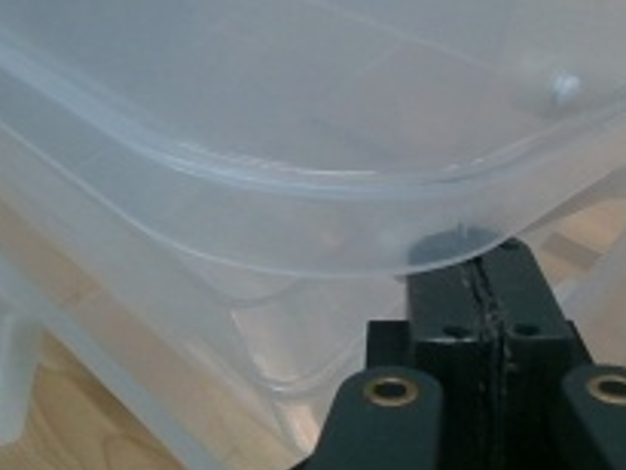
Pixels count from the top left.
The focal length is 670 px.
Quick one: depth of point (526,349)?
approx. 3.1 in
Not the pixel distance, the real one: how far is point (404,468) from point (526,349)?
approx. 1.0 in
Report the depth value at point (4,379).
approx. 8.2 in
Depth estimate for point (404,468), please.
approx. 2.3 in
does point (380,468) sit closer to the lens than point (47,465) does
yes
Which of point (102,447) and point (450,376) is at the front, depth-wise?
point (450,376)
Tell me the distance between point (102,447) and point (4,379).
approx. 2.6 in
